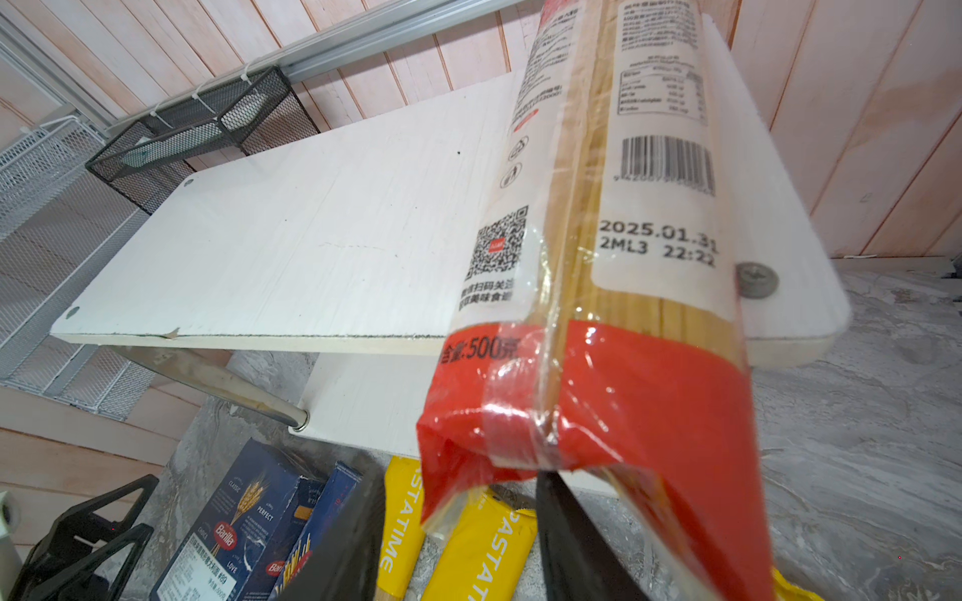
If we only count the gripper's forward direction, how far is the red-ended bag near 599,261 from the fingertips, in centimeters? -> It's 1.8 centimeters.
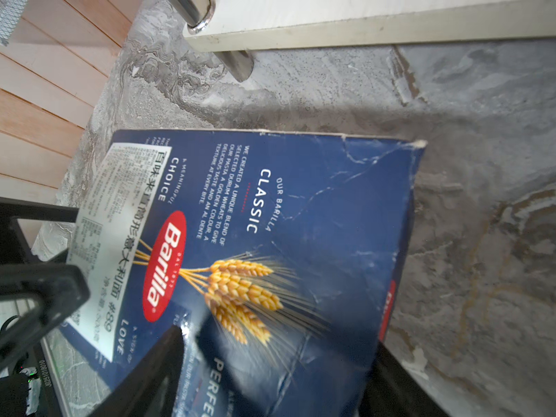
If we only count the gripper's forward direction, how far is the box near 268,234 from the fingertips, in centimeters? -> It's 1.6 centimeters.
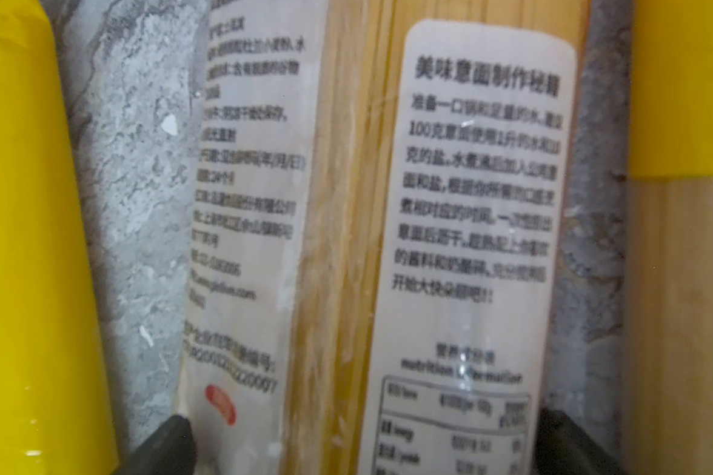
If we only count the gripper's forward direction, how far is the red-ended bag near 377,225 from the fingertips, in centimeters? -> It's 0.6 centimeters.
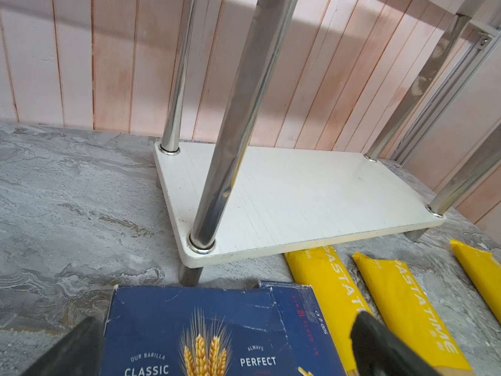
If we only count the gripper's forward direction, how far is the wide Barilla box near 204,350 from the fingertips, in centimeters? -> It's 4.7 centimeters.
